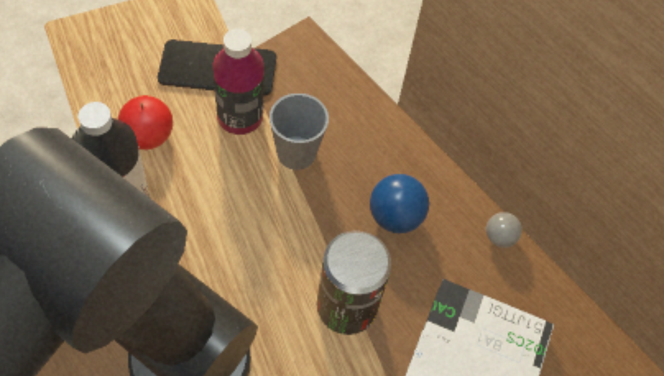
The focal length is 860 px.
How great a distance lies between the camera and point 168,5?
43.94 inches

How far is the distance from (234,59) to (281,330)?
0.965ft

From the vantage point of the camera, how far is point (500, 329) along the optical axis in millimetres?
903

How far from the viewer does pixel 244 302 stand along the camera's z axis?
92.6 centimetres

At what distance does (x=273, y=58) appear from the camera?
1076mm

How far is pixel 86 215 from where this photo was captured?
0.467 metres

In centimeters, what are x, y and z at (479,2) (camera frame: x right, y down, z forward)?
(21.3, -27.0, 123.2)

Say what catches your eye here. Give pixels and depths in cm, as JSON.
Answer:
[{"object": "can", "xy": [352, 281], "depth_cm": 81.5}, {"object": "ball", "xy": [503, 230], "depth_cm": 94.9}]

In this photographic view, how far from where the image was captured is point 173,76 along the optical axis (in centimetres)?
105.2

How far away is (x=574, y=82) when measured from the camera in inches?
45.85

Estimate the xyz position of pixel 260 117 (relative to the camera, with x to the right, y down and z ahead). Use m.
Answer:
(-0.086, -0.085, 1.022)

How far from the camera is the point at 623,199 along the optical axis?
1221 millimetres
